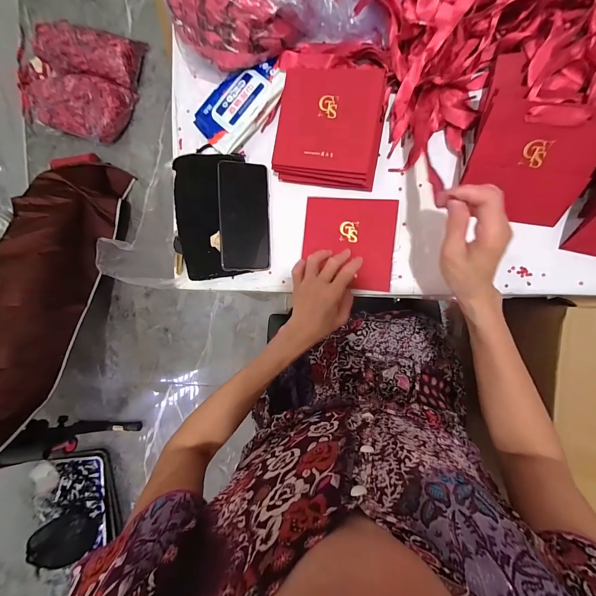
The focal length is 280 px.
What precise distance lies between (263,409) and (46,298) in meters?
1.135

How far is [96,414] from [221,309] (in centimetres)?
85.1

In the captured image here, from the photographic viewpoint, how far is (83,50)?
1.213 meters

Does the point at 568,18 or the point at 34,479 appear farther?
the point at 34,479

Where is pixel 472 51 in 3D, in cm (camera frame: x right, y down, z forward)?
(23.4, -33.0, 38.2)

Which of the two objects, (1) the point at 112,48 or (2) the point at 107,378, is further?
(2) the point at 107,378

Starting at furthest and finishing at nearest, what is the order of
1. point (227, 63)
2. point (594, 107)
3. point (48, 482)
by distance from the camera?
point (48, 482) > point (227, 63) > point (594, 107)

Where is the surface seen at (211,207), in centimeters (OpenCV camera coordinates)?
(-13.4, -13.9, 44.1)

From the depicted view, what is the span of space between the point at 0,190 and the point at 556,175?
2.018m

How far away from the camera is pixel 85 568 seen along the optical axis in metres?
0.226

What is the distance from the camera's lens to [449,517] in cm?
21.0

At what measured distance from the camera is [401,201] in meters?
0.431

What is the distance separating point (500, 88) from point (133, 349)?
169.8 centimetres

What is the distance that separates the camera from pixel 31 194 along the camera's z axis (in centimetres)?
120.9

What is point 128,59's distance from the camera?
123.7cm

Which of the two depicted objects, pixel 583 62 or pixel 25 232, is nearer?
pixel 583 62

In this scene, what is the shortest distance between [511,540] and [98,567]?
30.9cm

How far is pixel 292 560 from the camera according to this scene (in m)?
0.182

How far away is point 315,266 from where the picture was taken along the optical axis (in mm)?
403

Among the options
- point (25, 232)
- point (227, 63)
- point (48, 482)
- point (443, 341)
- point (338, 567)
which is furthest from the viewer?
point (48, 482)

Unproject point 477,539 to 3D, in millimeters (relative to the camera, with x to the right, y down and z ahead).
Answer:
(123, 166, 196)

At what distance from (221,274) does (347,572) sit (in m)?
0.397

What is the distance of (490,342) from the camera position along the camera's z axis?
1.080 feet
